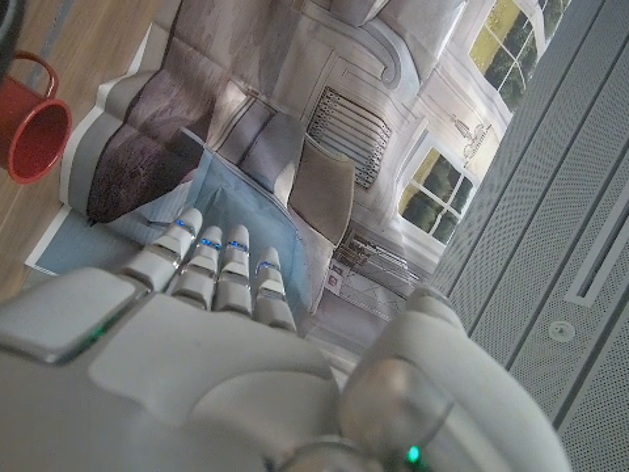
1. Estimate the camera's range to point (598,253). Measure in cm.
119.8 cm
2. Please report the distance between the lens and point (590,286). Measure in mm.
1173 mm
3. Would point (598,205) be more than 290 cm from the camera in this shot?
nope
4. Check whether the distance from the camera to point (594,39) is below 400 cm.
yep
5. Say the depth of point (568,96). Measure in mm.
1581 mm
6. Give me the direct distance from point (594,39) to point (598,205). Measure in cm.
87.7 cm
